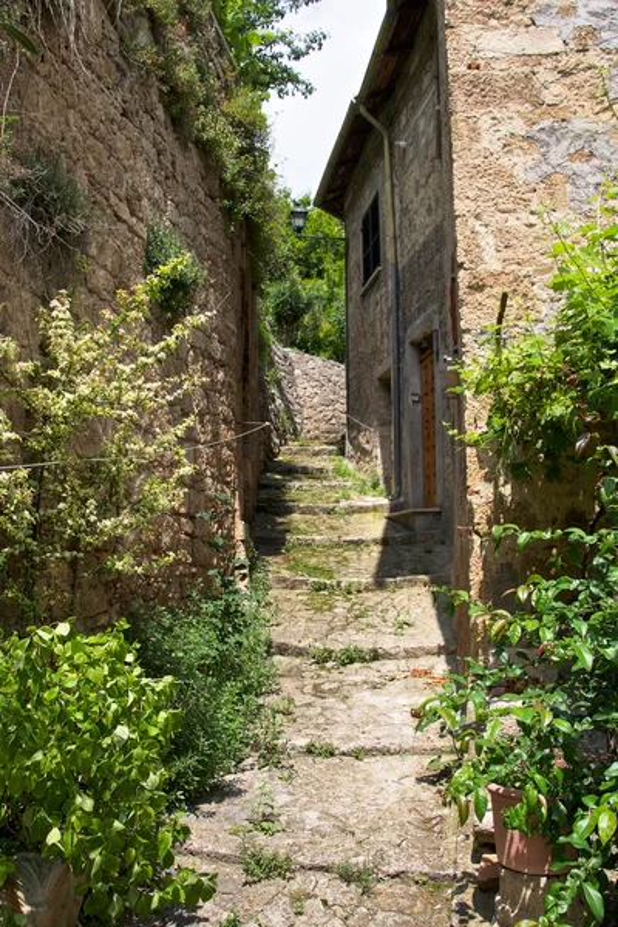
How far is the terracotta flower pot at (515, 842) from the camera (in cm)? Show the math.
Edge pixels: (515, 790), (526, 875)
True size ≈ 26.2 cm
Size in pixels = √((526 - 515)² + (875 - 790)²) = 86 px
Focal length ≈ 840 px
Depth = focal length · true size / size in pixels = 840 · 26.2 / 86 = 255.9 cm
